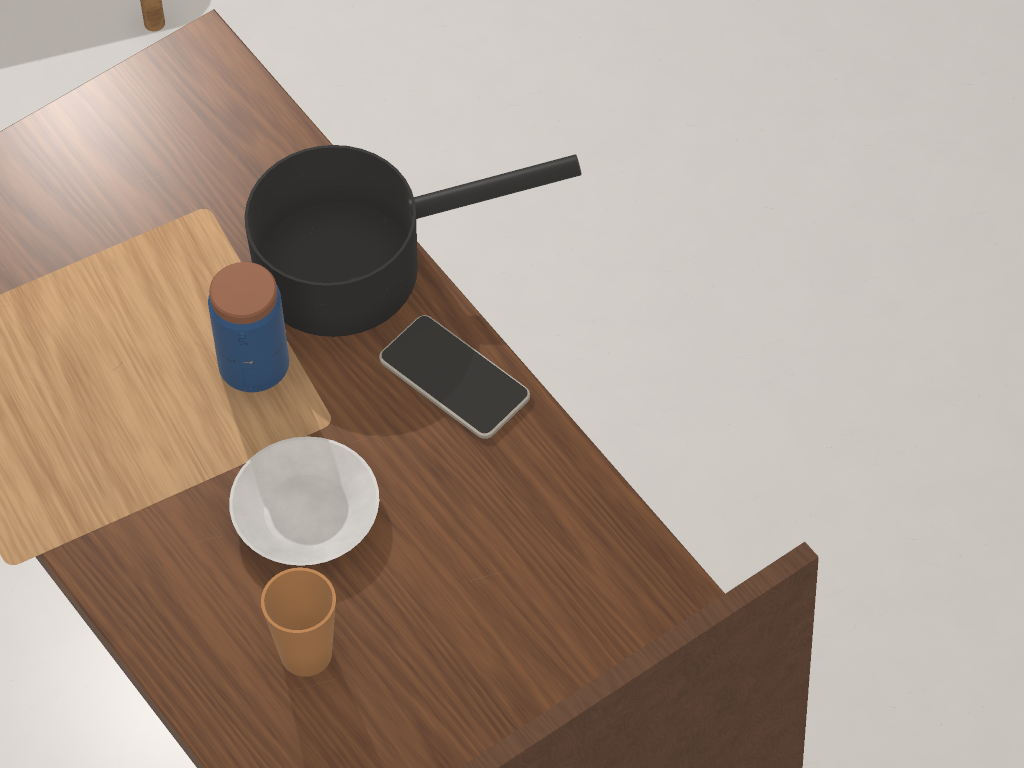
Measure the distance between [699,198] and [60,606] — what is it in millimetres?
981

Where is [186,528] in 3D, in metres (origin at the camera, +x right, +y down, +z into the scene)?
(-0.315, 0.140, 3.853)

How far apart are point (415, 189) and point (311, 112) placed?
0.19 m

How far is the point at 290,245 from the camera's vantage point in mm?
4025

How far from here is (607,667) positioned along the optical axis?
12.331 feet

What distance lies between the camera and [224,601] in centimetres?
380.8

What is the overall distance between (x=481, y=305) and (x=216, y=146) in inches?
38.07

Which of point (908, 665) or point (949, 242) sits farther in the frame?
point (949, 242)

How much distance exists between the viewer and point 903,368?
16.241 feet

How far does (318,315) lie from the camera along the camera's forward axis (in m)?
3.94

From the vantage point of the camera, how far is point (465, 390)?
392.1 cm

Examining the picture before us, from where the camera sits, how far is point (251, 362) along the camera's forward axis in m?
3.88

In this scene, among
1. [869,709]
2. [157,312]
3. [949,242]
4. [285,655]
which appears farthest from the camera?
[949,242]

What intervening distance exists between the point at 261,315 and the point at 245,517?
0.643 feet

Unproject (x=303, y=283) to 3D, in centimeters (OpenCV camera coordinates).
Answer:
(-20.4, -9.8, 389.1)

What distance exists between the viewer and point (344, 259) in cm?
401.4

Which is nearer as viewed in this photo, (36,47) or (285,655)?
(285,655)

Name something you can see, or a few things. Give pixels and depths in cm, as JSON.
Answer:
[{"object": "plate", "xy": [304, 501], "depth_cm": 386.2}, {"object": "cup", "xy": [301, 619], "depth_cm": 376.6}]
